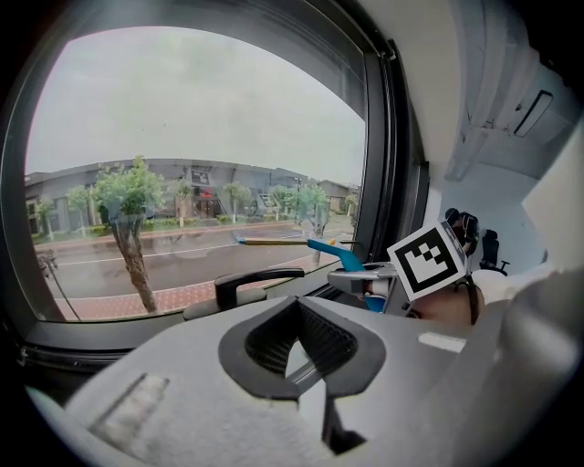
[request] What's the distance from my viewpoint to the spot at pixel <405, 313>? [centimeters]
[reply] 12.4
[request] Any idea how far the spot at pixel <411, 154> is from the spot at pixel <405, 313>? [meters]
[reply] 0.418
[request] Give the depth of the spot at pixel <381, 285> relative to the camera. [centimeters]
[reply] 15.6
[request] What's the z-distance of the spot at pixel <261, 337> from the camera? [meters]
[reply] 0.064
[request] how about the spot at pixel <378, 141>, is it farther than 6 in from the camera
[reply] Yes.
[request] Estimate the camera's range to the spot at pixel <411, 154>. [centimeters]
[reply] 29.7
